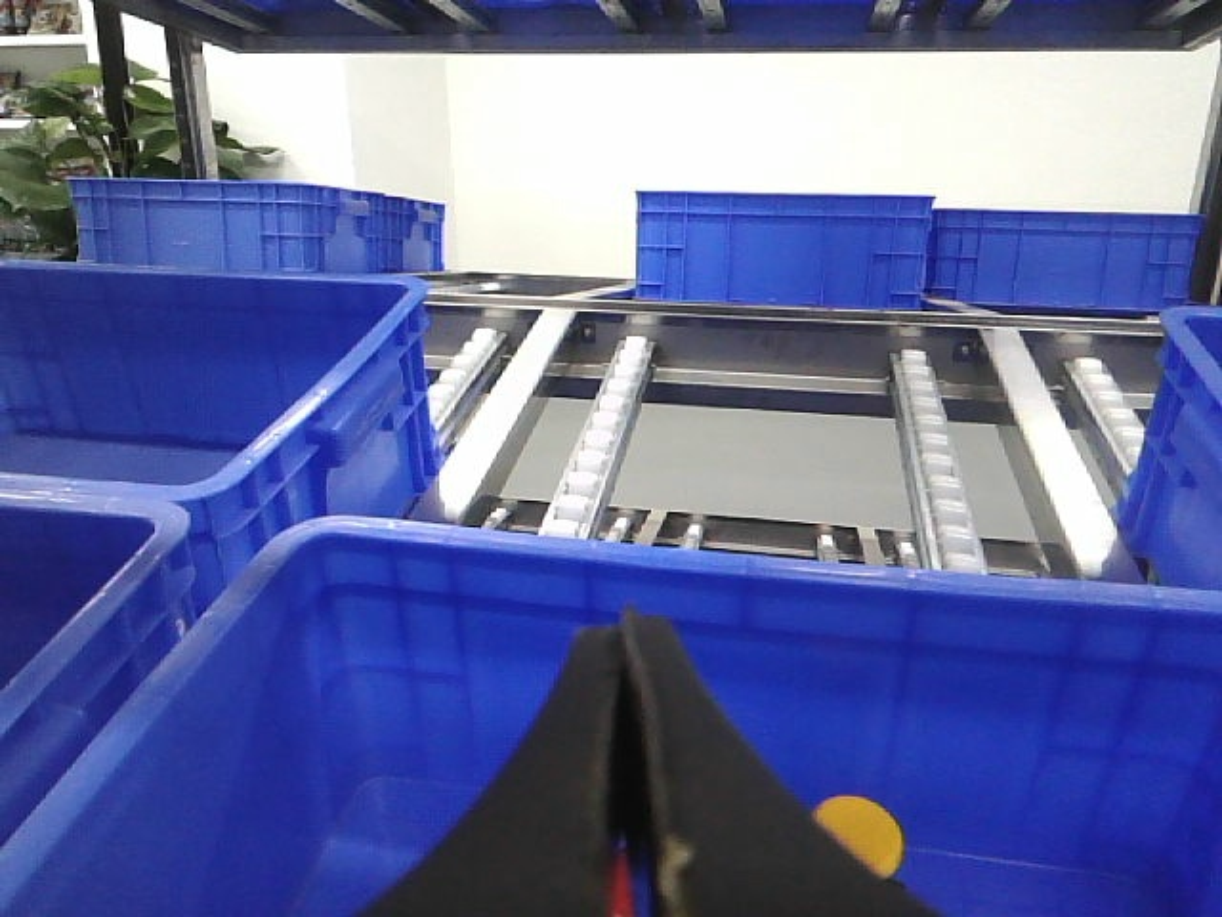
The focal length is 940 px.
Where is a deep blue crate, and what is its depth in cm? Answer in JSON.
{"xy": [795, 249], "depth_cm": 142.4}
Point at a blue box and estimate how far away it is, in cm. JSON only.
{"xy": [358, 686], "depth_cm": 47.7}
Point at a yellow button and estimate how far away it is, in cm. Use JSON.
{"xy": [860, 822], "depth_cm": 38.8}
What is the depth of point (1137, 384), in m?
1.014
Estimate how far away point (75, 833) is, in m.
0.301
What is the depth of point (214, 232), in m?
1.551
